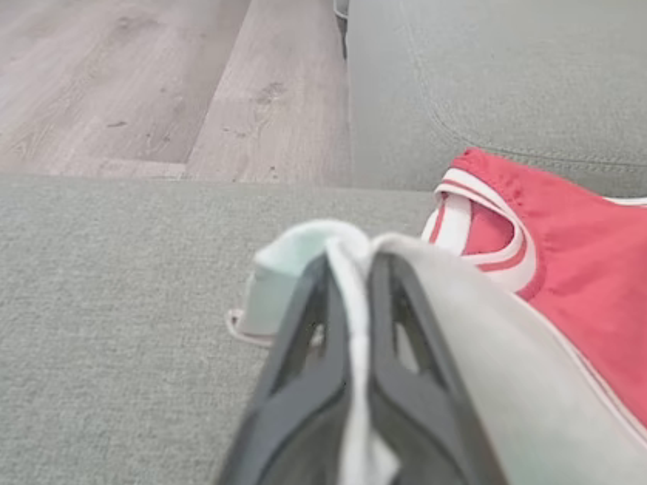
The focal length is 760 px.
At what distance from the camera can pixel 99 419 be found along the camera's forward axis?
233 mm

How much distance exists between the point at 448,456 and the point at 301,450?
1.4 cm

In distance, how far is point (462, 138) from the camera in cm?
59.2

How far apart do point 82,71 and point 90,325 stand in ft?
4.740

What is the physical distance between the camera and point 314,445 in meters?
0.076

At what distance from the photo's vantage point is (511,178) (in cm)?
38.1

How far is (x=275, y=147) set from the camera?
1340 mm

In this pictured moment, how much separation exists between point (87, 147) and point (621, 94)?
3.038 feet

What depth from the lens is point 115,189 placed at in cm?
39.1

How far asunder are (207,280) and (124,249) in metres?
0.046

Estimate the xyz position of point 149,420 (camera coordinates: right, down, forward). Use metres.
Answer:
(-0.053, 0.054, 0.232)

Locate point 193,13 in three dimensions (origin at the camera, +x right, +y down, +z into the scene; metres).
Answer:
(-0.356, -0.632, 2.064)

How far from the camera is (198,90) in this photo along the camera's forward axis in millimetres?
1556

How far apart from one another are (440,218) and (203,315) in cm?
12.7

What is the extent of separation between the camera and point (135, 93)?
59.49 inches

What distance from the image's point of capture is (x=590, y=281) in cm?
30.9

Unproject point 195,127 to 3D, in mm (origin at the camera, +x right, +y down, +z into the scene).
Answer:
(-234, -212, 1384)
